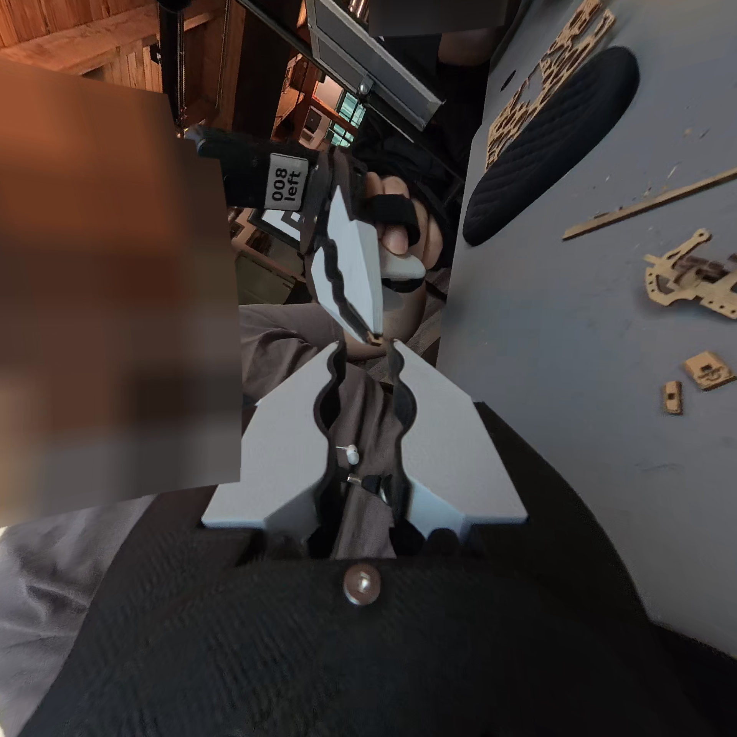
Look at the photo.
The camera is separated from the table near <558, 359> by 19 centimeters.
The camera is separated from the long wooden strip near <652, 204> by 18 centimeters.
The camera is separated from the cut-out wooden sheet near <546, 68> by 42 centimeters.
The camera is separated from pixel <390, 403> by 40 centimeters.
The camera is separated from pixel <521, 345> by 23 centimeters.
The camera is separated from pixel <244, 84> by 455 centimeters.
